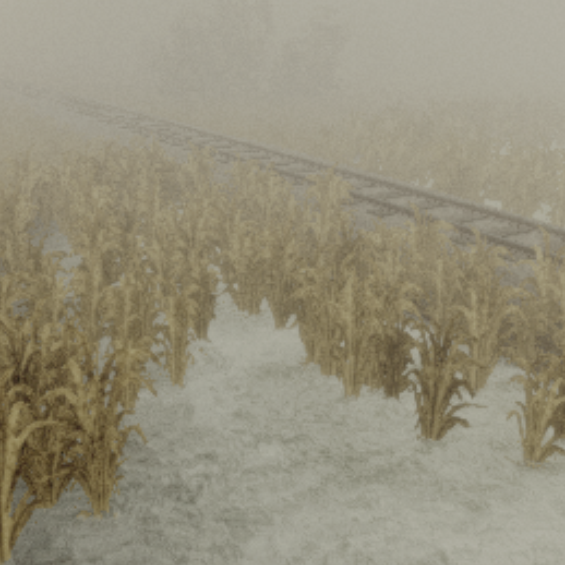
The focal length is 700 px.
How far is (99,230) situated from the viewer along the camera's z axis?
12.5 m

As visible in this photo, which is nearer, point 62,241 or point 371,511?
point 371,511

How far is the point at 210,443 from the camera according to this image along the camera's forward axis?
8.81m

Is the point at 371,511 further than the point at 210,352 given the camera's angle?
No

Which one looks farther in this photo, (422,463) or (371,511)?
(422,463)

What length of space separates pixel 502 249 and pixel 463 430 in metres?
3.31

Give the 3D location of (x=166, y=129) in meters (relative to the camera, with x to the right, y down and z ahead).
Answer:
(-4.79, -6.36, 27.96)

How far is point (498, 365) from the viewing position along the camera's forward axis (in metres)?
11.0

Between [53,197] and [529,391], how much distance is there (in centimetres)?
1113

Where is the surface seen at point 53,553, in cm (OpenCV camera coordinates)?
(-223, 257, 697)

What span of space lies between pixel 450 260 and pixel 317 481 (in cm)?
465

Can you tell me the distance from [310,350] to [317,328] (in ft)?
1.73

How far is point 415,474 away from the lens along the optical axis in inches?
336

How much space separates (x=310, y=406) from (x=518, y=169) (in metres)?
11.0

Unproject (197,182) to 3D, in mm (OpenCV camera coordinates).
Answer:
(-2170, -2592, 17348)

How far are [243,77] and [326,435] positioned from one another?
33957mm

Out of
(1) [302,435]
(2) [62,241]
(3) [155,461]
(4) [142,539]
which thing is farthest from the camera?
(2) [62,241]

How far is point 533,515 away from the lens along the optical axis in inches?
314

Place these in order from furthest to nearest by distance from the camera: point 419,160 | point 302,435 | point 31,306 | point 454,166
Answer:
point 419,160 > point 454,166 > point 31,306 > point 302,435

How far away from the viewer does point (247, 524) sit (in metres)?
7.53

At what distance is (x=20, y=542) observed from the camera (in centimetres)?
706
